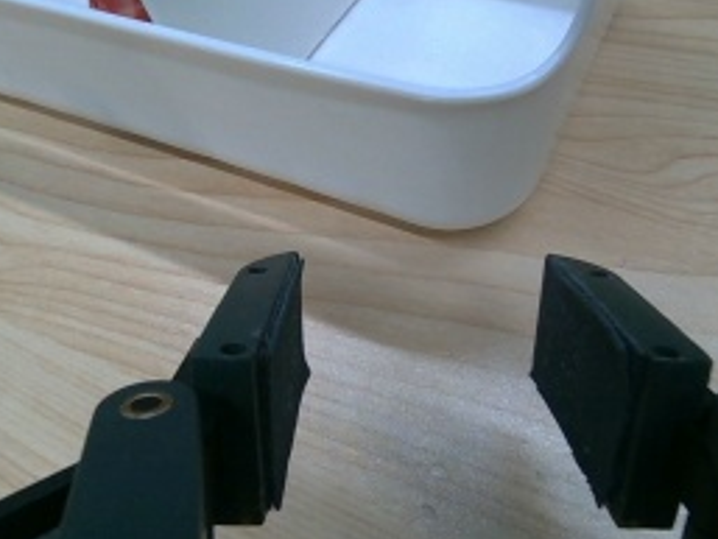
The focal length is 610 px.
Input: Give me the range from the camera to point (12, 372).
Output: 14.5 centimeters
Input: Range to point (160, 370)?
Output: 14.1 centimeters
Input: Quick one: point (635, 157) or point (85, 23), which is farther out from the camera?
Output: point (635, 157)
Input: What's the range from the camera to point (118, 347)?
Output: 14.6 centimeters
